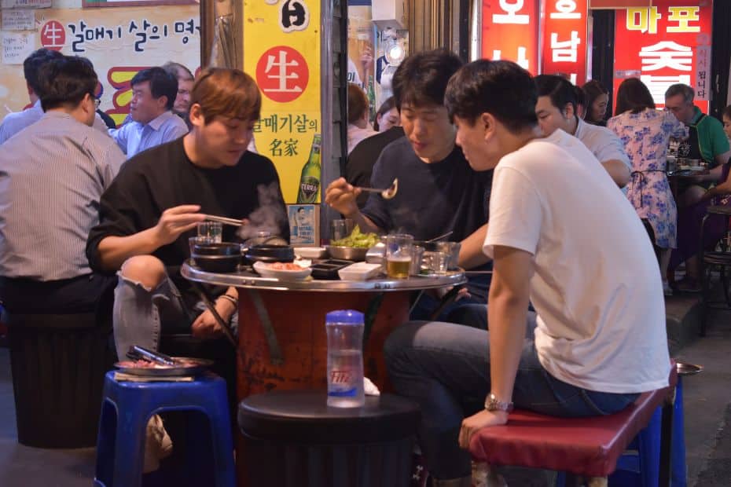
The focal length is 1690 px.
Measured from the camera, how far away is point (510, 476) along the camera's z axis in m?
6.08

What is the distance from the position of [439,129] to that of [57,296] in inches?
93.8

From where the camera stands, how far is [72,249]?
882cm

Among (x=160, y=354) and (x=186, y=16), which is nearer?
(x=160, y=354)

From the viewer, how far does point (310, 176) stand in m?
9.57

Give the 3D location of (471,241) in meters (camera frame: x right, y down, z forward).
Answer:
(0.45, -0.01, 7.15)

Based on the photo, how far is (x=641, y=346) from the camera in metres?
5.28

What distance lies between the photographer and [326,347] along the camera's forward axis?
606 centimetres

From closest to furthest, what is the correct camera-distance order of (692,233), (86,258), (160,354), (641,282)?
(641,282) → (160,354) → (86,258) → (692,233)

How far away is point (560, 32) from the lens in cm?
1908

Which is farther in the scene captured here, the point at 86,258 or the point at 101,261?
the point at 86,258

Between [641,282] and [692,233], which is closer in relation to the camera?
[641,282]

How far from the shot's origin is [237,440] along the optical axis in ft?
21.9

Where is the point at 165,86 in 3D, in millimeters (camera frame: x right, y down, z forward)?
(-1579, -1244, 13334)

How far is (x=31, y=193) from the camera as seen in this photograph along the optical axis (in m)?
8.93

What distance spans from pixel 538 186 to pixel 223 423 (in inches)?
67.5

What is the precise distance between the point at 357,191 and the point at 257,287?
1.44 meters

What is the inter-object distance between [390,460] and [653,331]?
0.94 metres

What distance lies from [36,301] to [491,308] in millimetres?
4040

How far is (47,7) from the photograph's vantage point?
2022 centimetres

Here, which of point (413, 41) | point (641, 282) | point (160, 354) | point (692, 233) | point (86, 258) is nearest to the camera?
point (641, 282)

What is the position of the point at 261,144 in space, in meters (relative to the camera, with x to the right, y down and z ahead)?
(-0.59, -0.56, 9.53)

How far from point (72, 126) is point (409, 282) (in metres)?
3.85
